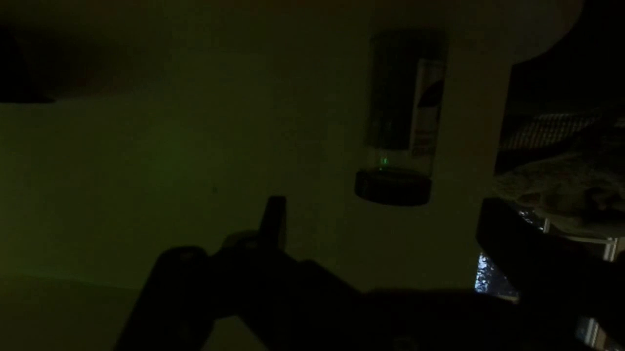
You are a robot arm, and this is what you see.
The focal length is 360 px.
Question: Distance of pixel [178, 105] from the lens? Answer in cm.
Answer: 32.4

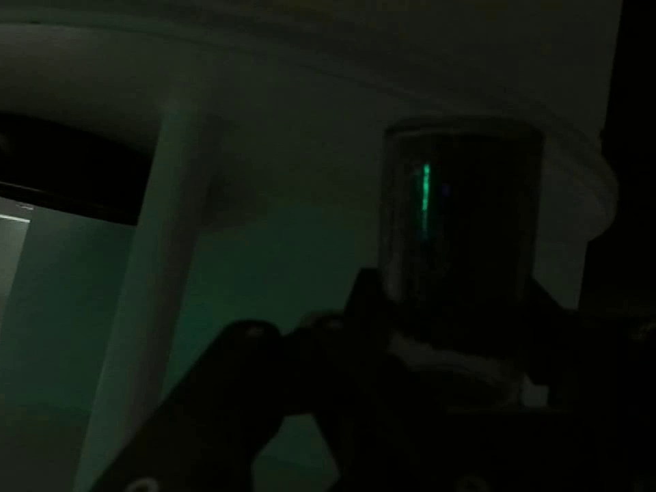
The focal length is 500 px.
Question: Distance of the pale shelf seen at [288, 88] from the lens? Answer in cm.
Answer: 22.6

